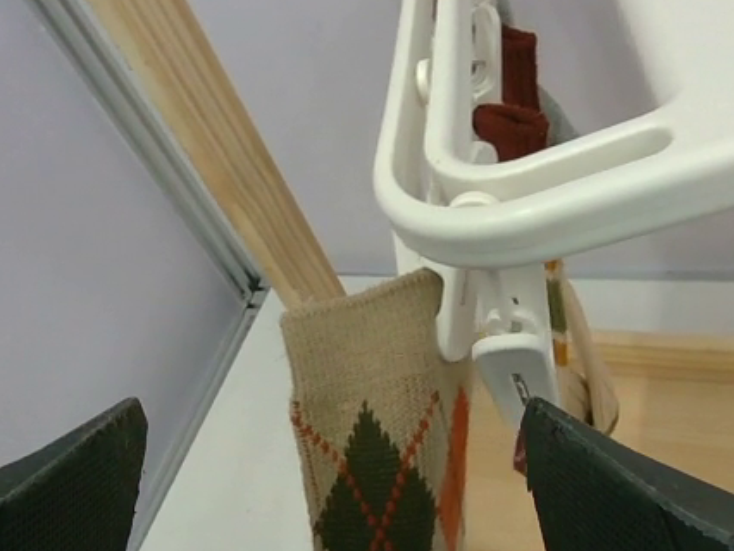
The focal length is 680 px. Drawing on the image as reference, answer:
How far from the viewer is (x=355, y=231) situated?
79.5 centimetres

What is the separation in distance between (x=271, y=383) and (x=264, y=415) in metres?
0.044

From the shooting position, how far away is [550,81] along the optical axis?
0.583 metres

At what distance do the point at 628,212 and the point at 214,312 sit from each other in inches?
31.48

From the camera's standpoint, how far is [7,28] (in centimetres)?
62.2

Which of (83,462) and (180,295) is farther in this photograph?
(180,295)

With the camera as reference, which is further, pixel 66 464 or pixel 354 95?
pixel 354 95

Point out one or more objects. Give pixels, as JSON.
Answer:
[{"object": "clip", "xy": [505, 345]}]

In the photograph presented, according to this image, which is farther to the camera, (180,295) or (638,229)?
(180,295)

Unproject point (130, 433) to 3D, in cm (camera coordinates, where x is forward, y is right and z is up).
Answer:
(13.4, -4.9, -3.2)

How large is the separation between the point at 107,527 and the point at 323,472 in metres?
0.056

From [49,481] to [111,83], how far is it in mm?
685

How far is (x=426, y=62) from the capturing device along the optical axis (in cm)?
19.5

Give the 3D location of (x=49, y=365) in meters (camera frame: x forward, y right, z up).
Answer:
(0.652, -0.318, -0.090)

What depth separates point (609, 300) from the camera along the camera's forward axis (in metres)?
0.687

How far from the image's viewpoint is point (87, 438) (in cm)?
11.4

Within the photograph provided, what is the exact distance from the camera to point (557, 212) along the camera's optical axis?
121 millimetres

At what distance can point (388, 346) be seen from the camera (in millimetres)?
166
